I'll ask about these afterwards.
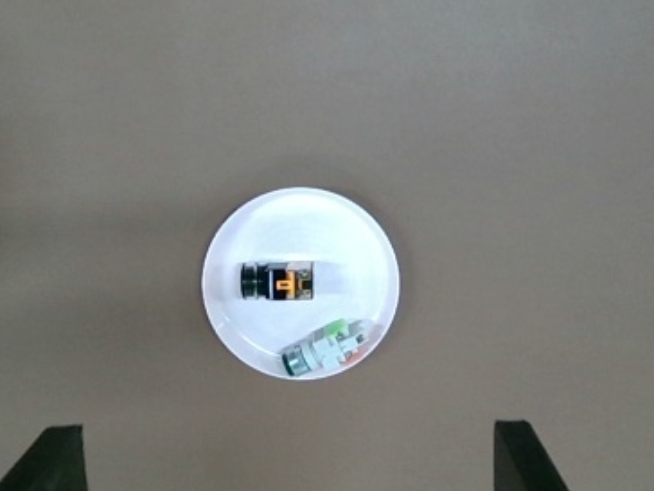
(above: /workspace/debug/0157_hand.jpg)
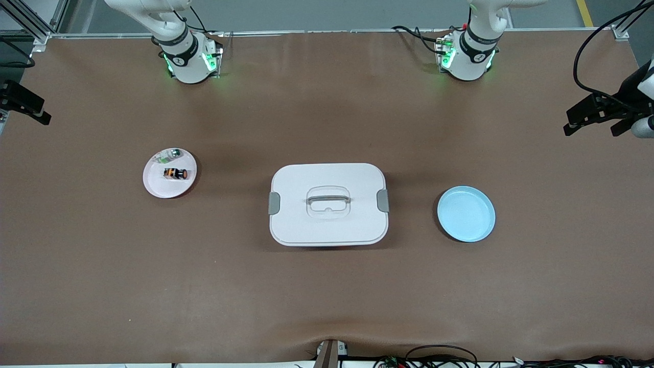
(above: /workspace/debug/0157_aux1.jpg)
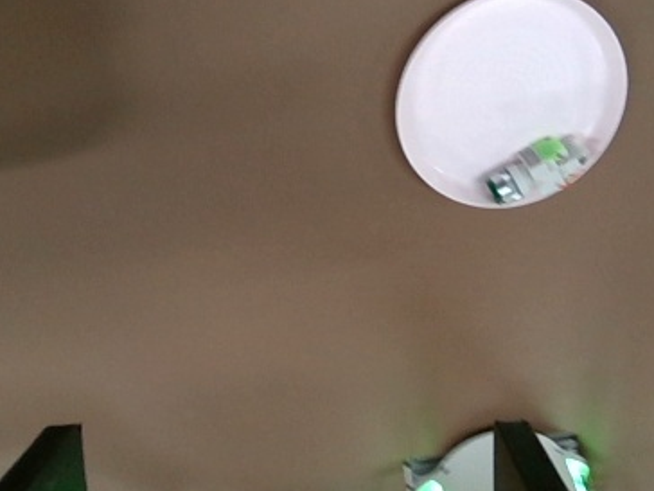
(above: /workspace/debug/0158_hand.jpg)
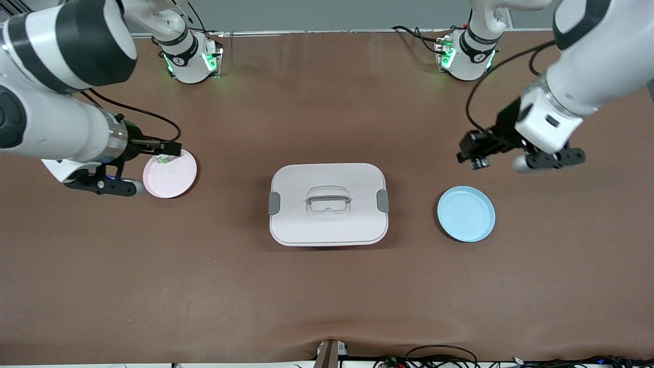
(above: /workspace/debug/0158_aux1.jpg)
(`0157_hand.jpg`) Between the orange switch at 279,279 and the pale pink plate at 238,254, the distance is 1.9 in.
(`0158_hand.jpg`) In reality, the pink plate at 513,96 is 7.3 in wide.
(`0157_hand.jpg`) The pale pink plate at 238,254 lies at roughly 26.0 in from the camera.
